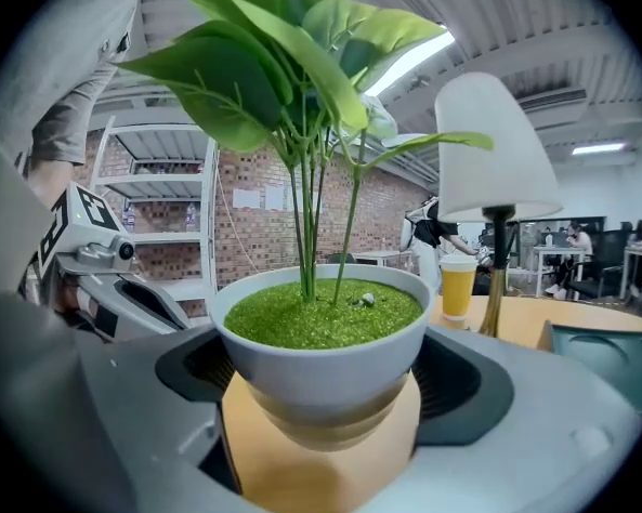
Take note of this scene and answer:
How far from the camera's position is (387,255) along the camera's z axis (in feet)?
7.131

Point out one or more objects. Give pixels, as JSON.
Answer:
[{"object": "upright potted plant", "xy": [319, 342]}]

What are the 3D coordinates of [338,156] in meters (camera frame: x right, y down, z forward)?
(0.286, -1.646, 2.439)

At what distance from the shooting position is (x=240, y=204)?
175.4 centimetres

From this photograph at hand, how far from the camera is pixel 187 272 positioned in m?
1.502

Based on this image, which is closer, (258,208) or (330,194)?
(258,208)

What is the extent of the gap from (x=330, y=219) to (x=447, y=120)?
232.0cm

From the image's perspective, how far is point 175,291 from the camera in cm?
88.1

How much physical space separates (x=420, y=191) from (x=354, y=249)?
9.505ft

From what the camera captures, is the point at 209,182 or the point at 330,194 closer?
the point at 209,182

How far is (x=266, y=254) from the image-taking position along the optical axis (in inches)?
76.99

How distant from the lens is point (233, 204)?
5.614ft

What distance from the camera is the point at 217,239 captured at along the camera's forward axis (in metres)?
1.654

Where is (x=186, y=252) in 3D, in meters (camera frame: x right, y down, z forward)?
(-1.434, -0.022, 1.486)

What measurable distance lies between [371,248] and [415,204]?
1978 millimetres

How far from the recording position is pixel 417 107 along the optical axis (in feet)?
4.988

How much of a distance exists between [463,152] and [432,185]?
525.4cm
